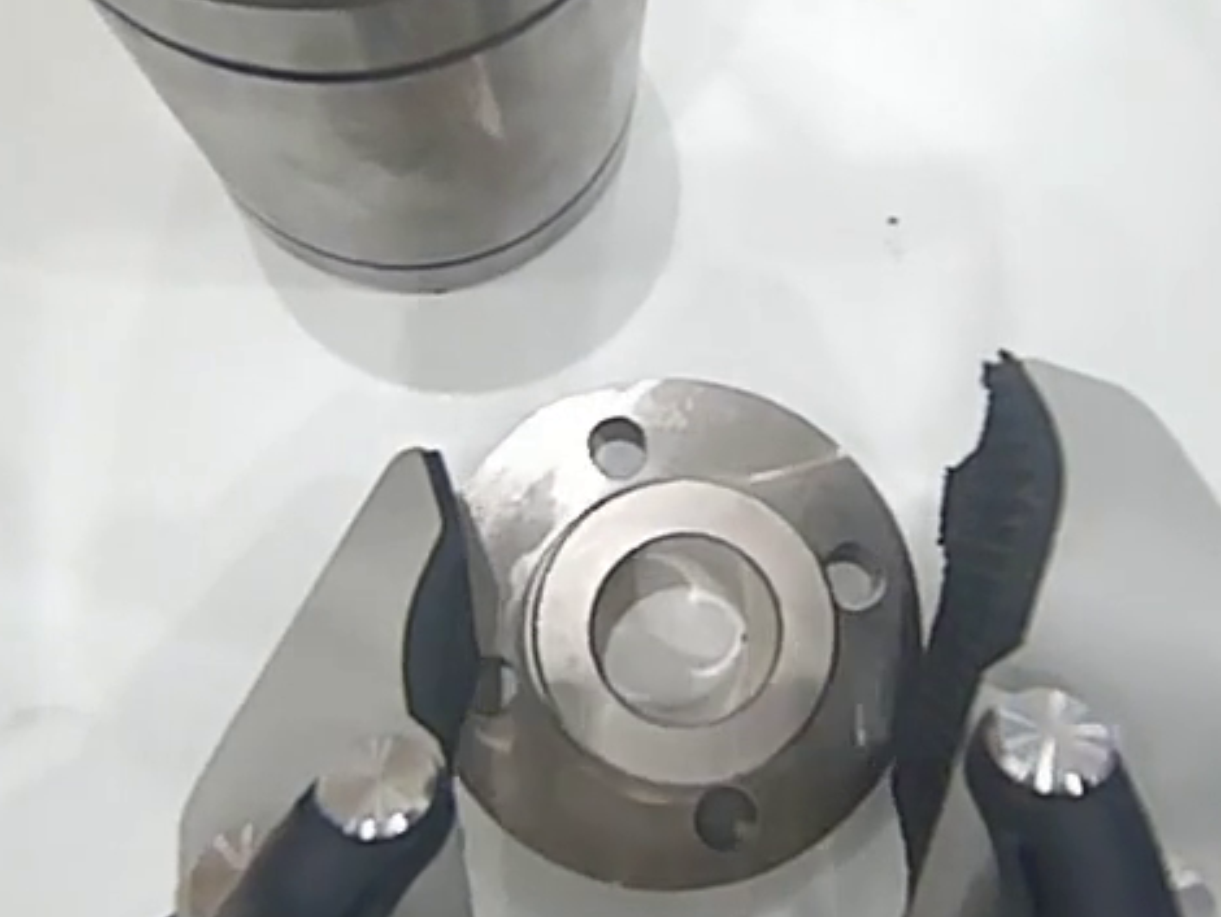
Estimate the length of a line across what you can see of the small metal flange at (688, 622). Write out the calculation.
True size ≈ 5.2 cm
Endpoints: (686, 887), (691, 383)
Apparent size = √((691 - 686)² + (887 - 383)²) = 504 px
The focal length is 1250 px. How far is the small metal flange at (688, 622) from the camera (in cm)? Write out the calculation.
Distance from the camera = focal length × true size / apparent size = 1250 × 5.2 / 504 = 12.9 cm
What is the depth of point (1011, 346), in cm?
15.1
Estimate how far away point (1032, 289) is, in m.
0.152
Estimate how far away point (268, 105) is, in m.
0.096
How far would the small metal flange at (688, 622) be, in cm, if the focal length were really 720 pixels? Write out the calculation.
Distance from the camera = focal length × true size / apparent size = 720 × 5.2 / 504 = 7.4 cm
